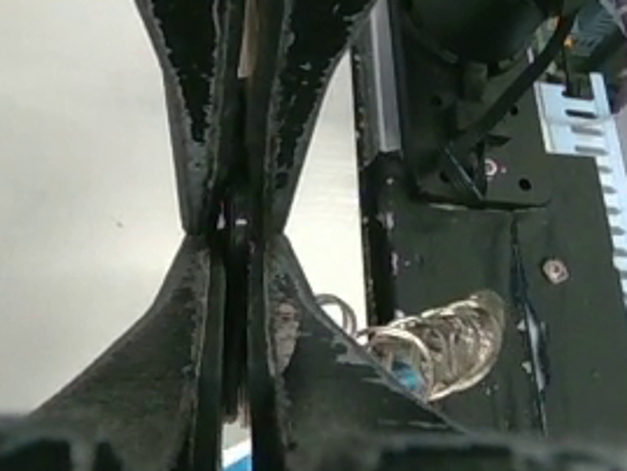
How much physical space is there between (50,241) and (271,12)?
289mm

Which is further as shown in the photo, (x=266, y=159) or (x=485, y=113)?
(x=485, y=113)

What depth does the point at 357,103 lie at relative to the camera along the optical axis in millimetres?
439

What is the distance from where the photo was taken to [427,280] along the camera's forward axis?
40.6cm

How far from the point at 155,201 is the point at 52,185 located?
0.043 metres

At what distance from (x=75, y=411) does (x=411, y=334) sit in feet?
1.047

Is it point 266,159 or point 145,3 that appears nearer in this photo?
point 145,3

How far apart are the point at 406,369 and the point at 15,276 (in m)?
0.162

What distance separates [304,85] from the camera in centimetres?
10.6

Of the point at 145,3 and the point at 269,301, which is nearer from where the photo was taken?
the point at 145,3

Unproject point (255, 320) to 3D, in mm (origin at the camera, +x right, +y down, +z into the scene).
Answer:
(-7, 9, 106)

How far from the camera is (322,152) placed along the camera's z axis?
419 mm

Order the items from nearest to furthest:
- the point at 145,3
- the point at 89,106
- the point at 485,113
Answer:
the point at 145,3 → the point at 89,106 → the point at 485,113

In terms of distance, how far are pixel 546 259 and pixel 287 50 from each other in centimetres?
34.2

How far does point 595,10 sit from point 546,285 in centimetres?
17.1

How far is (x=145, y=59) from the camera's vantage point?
1.342 feet

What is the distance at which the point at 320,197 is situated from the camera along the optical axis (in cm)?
41.0

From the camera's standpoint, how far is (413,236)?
412 millimetres

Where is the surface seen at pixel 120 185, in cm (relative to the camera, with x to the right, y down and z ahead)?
(-8.2, -2.2, 38.3)

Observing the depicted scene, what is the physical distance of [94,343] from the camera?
0.355 metres

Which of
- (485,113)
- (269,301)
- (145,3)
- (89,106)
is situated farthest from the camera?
(485,113)

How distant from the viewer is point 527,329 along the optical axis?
410 mm

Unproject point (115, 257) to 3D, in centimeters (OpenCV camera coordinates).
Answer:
(-8.1, 0.9, 37.1)
